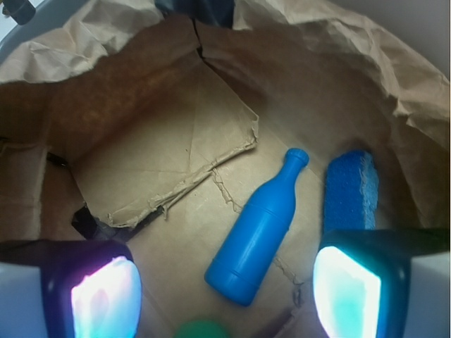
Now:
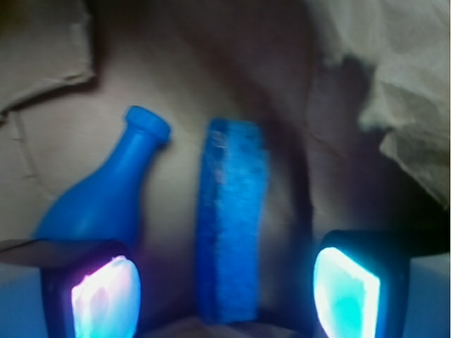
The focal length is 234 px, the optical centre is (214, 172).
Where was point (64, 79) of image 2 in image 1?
[240, 148]
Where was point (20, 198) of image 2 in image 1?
[226, 213]
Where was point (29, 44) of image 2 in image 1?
[214, 134]
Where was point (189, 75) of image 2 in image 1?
[300, 134]
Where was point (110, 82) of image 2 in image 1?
[261, 145]
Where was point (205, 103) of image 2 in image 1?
[312, 146]
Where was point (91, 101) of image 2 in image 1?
[253, 157]
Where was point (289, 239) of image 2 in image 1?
[380, 211]
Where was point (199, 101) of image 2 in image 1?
[308, 145]
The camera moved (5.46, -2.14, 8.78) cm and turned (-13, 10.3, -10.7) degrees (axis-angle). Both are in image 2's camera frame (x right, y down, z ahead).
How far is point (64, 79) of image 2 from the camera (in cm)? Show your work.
Match in image 1: (240, 148)
Lens distortion: too large to triangulate
Depth ≈ 8.8 cm
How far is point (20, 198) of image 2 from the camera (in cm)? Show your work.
Match in image 1: (226, 213)
Lens distortion: too large to triangulate
Depth ≈ 9.0 cm
